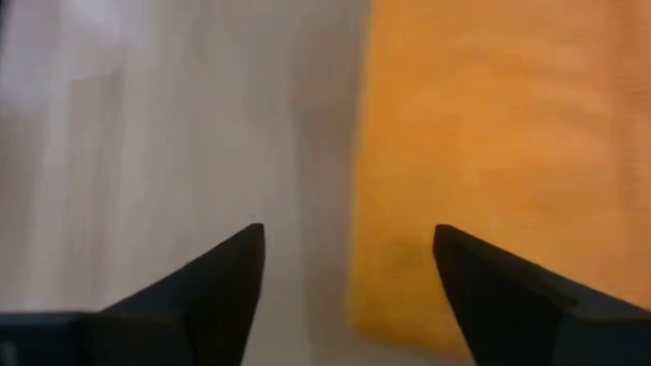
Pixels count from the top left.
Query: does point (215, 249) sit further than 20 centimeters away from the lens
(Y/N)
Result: N
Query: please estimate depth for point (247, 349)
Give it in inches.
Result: 5.6
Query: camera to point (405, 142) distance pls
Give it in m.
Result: 0.145
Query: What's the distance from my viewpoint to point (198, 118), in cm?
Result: 17.9
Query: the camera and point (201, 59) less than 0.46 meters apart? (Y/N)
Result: Y
